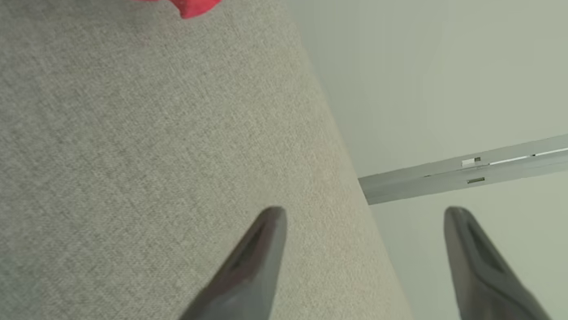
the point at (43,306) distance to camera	0.141 m
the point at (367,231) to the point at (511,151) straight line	0.443 m
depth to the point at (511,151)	0.689 m
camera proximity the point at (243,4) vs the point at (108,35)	the point at (108,35)
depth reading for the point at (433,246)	0.843 m
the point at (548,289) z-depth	0.789 m
